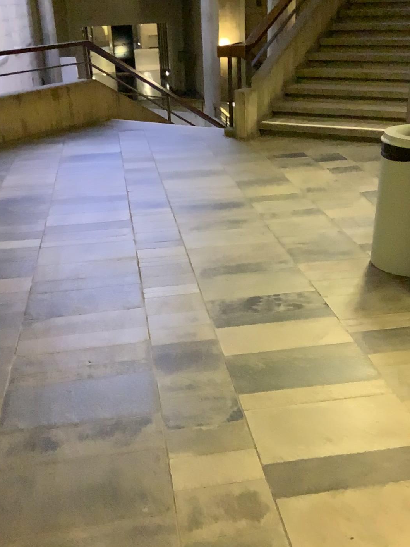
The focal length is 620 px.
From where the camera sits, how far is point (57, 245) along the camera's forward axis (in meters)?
3.98

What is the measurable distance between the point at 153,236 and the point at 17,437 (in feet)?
6.74

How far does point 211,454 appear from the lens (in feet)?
6.79

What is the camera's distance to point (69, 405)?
7.78 feet

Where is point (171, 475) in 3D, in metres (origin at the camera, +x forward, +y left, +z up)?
(1.99, 0.11, -0.66)

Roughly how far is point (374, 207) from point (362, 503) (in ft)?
6.42

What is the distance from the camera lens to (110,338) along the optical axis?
2.84 meters

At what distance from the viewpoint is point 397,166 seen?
10.4 feet

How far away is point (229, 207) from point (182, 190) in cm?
58

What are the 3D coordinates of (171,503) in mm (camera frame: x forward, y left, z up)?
(1867, 104, -709)

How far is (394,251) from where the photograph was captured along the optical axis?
3.33m

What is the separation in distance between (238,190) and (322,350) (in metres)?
2.44

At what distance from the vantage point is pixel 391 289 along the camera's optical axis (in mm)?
3220

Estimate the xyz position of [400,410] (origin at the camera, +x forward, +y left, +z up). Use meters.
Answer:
(2.25, -0.72, -0.51)

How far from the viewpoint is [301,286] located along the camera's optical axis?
328 centimetres

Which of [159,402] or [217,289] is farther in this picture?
[217,289]

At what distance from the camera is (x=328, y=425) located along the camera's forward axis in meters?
2.19

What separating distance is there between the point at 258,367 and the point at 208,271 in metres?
1.05

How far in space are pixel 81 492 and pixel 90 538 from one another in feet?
0.65
